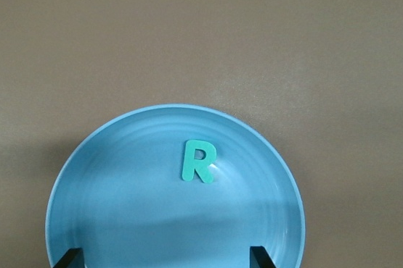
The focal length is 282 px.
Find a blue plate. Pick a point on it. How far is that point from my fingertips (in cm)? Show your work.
Where the fingertips would meet: pixel (167, 250), depth ≈ 16.4 cm
Blue plate: pixel (98, 206), depth ≈ 22.9 cm
Forward = object depth − fingertip depth = 22.9 − 16.4 = 6.5 cm
Right of the fingertips ≈ -6.1 cm
Down from the fingertips ≈ -1.3 cm
Total distance = √(forward² + right² + down²) = √(6.5² + (-6.1)² + (-1.3)²) = 9.0 cm
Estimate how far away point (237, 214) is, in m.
0.23
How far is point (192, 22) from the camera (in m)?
0.23
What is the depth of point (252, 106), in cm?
23.2
